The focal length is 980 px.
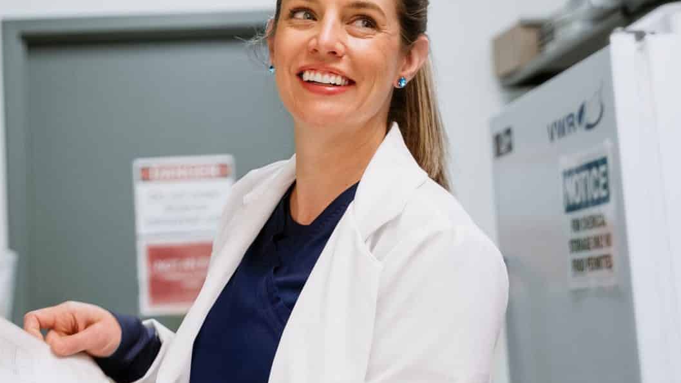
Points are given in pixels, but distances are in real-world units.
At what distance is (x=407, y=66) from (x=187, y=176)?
193cm

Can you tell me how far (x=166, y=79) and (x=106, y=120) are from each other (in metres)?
0.22

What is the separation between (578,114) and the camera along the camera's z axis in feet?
5.41

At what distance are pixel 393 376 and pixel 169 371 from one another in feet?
1.01

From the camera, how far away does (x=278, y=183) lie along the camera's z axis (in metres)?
1.20

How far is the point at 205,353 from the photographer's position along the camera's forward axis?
1088 millimetres

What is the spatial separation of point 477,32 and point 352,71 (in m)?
2.09

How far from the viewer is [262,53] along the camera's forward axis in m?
1.34

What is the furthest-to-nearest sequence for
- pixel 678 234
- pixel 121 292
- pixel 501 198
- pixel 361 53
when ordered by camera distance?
pixel 121 292 > pixel 501 198 > pixel 678 234 > pixel 361 53

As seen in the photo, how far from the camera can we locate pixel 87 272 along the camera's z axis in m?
2.91

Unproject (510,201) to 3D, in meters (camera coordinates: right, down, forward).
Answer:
(0.34, 0.02, 2.01)

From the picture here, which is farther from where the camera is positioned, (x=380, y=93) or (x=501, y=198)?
(x=501, y=198)

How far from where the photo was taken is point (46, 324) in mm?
1047

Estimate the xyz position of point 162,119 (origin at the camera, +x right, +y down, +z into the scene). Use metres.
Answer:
(-0.55, -0.22, 2.99)

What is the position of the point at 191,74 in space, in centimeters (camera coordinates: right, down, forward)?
(-46, -36, 302)

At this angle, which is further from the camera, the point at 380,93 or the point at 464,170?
the point at 464,170

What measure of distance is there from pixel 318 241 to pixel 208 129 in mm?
1962

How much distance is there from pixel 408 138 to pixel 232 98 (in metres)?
1.91

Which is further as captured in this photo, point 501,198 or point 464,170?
point 464,170

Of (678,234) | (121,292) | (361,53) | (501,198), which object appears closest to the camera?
(361,53)

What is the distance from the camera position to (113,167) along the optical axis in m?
2.95

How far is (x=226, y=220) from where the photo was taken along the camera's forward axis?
1.25 meters

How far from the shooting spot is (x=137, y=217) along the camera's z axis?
2937 mm
